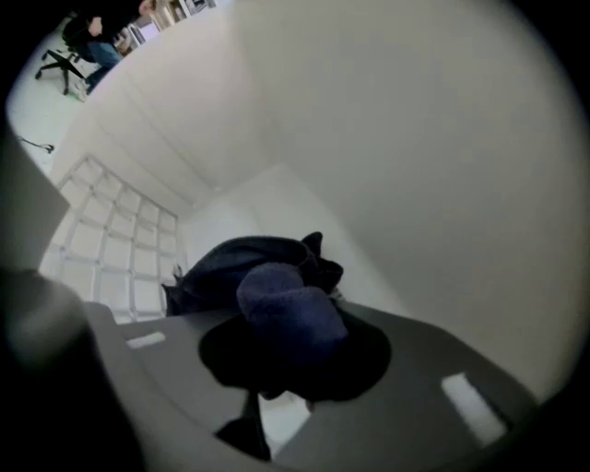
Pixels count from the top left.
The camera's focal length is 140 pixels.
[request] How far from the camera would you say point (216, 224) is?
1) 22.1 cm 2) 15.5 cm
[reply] 2) 15.5 cm
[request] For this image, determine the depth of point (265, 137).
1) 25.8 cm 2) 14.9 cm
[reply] 2) 14.9 cm
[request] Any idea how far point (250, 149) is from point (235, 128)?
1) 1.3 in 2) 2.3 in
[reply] 1) 1.3 in
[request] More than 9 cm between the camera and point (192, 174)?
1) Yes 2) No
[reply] 1) Yes
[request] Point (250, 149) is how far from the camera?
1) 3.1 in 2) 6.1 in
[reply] 2) 6.1 in
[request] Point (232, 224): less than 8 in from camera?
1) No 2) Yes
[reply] 2) Yes
